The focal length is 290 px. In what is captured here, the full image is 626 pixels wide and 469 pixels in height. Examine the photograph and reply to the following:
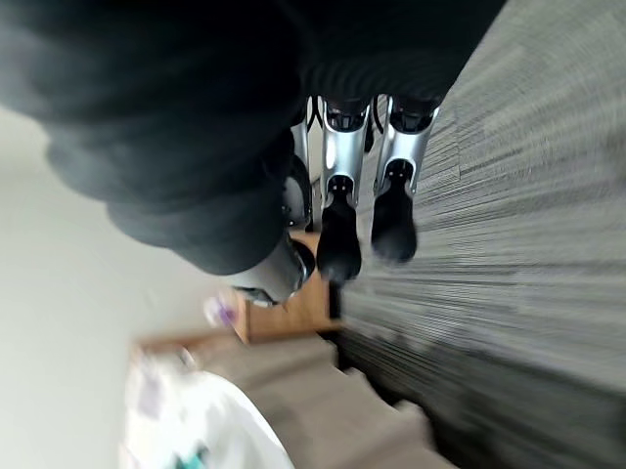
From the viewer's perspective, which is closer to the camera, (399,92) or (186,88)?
(186,88)

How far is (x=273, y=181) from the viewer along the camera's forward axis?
67mm

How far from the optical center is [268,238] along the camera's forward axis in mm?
76

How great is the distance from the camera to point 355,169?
0.133m

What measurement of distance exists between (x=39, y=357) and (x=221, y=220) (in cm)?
141.2

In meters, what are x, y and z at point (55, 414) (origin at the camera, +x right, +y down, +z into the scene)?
(-0.894, 0.602, 1.033)

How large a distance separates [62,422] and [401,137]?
1462mm

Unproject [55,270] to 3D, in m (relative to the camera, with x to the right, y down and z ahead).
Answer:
(-0.947, 0.091, 1.107)

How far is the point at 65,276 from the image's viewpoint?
3.662 feet

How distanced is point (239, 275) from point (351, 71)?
0.057 metres

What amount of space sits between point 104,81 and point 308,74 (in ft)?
0.121

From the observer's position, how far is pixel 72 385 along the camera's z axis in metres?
1.069

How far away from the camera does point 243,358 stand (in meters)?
0.913

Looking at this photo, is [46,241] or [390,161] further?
[46,241]

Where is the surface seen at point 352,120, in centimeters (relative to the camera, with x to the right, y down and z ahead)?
(1.8, -4.8, 11.3)

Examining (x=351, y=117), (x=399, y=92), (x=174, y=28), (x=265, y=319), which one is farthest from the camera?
(x=265, y=319)

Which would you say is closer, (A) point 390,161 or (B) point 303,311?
(A) point 390,161

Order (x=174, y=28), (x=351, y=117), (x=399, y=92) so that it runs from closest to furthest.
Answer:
(x=174, y=28), (x=399, y=92), (x=351, y=117)

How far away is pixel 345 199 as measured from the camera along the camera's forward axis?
129 mm

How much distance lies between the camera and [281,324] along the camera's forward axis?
105.8 cm

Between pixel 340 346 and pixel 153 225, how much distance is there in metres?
1.022

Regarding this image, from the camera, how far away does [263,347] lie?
98.8 cm
